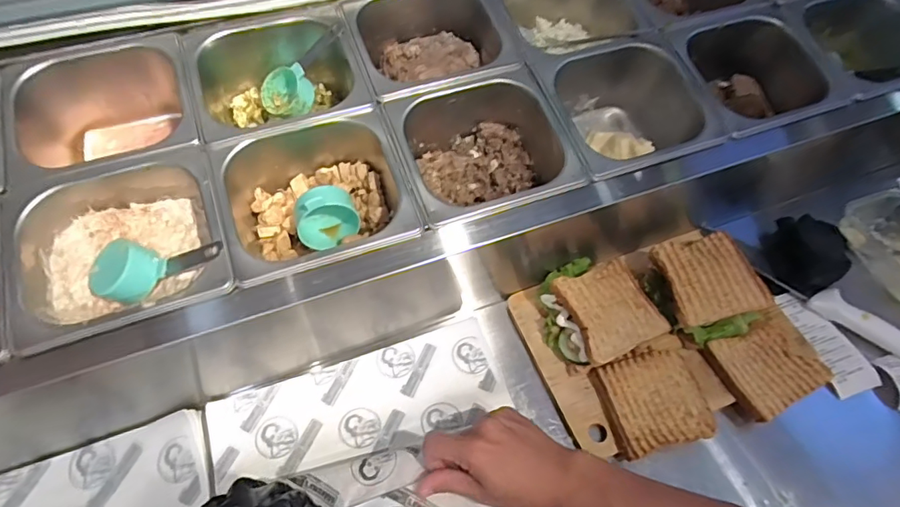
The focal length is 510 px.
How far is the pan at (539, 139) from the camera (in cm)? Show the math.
Opposite edges: (407, 169), (558, 122)
Actual size ≈ 17.3 cm
Size in pixels = √((558 - 407)² + (169 - 122)²) = 158 px
Depth = focal length · actual size / size in pixels = 510 · 17.3 / 158 = 55.8 cm
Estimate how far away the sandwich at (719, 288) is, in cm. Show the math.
Opposite edges: (674, 239), (709, 325)
Actual size ≈ 10.5 cm
Size in pixels = √((709 - 674)² + (325 - 239)²) = 93 px
Depth = focal length · actual size / size in pixels = 510 · 10.5 / 93 = 57.6 cm
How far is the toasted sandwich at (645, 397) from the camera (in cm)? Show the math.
Opposite edges: (606, 418), (698, 387)
Actual size ≈ 10.0 cm
Size in pixels = √((698 - 606)² + (418 - 387)²) = 97 px
Depth = focal length · actual size / size in pixels = 510 · 10.0 / 97 = 52.6 cm
